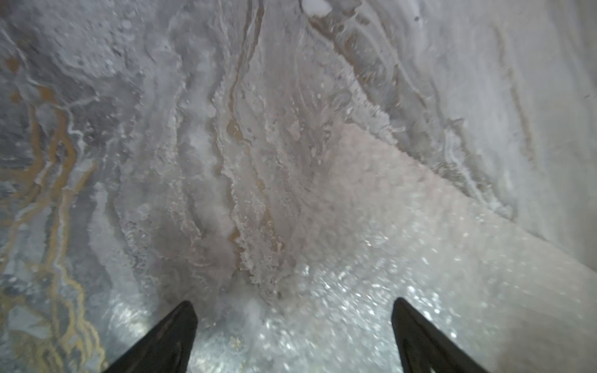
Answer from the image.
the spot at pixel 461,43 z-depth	16.2 cm
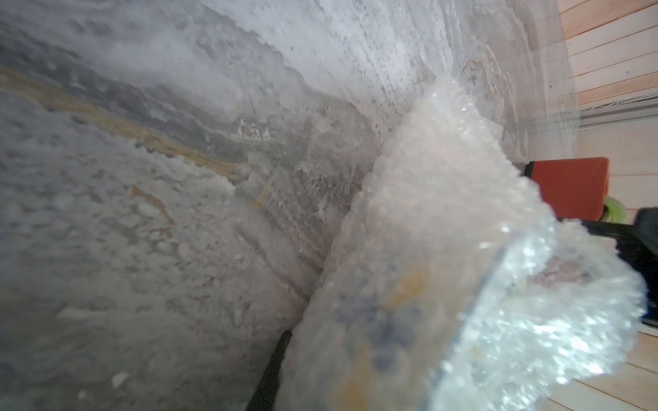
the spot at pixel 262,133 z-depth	8.4 cm
